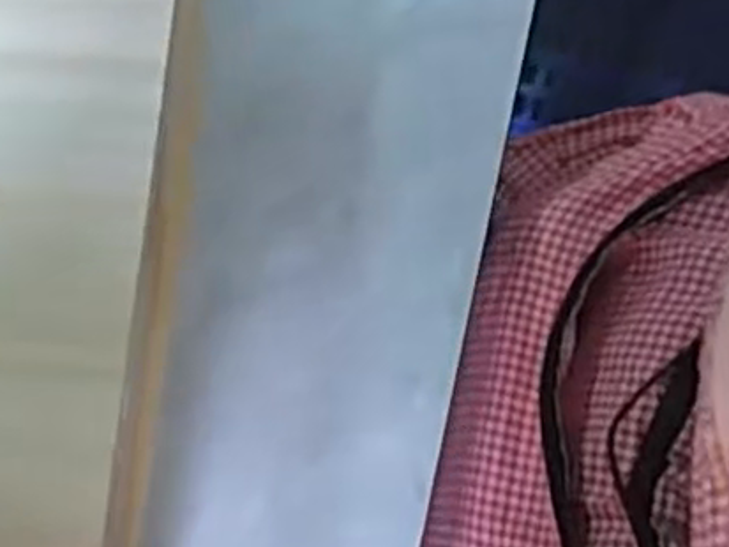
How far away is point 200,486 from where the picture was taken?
344 millimetres

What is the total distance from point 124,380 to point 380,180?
129mm

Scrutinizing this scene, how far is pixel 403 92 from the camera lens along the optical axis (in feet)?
1.319

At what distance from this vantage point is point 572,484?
355 millimetres

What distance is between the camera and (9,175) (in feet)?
1.034

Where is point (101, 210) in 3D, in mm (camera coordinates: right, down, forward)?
(-73, -17, 314)

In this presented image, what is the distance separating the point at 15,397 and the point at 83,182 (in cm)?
6.4

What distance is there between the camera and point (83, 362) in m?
0.297

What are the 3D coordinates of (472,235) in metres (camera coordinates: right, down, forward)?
(0.036, -0.013, 0.384)

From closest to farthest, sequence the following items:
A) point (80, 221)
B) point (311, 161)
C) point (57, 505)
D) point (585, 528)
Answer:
point (57, 505) → point (80, 221) → point (585, 528) → point (311, 161)

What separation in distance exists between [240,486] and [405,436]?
53 millimetres

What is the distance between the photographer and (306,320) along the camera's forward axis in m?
0.371

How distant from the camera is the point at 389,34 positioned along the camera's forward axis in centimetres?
41.0

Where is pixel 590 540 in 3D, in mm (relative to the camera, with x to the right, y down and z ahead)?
(67, 80, 346)

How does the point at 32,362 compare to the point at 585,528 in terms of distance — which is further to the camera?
the point at 585,528

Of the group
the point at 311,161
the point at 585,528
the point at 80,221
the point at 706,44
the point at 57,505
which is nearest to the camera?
the point at 57,505

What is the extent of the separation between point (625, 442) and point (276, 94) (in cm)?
16.5

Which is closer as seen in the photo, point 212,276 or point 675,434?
point 675,434

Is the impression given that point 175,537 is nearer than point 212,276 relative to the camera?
Yes

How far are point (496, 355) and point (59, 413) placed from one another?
167 mm

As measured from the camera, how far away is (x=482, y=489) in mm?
386

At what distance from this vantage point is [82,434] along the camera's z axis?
291mm

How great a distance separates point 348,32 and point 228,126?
0.057 metres
